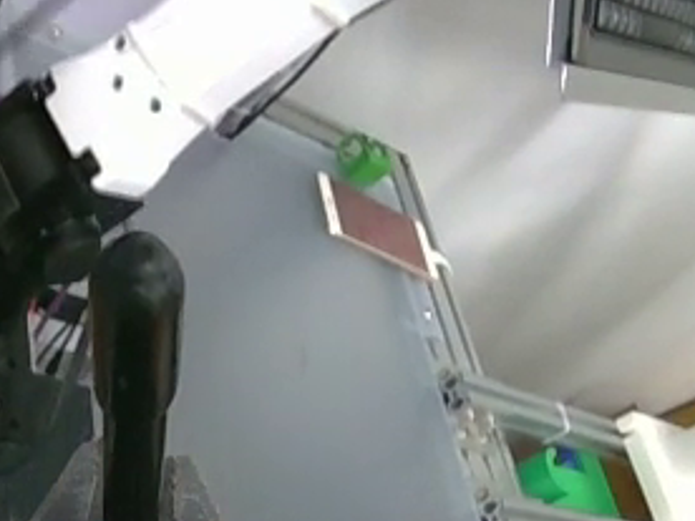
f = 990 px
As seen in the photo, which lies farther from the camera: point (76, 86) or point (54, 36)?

Point (54, 36).

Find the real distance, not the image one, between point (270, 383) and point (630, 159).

746mm.

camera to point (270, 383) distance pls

726mm.

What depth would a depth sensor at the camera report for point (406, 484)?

780mm.

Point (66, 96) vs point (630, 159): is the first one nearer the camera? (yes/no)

Yes.

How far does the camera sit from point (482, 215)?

1316mm.

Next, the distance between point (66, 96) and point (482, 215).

902mm.

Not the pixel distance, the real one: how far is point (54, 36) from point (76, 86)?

336mm.

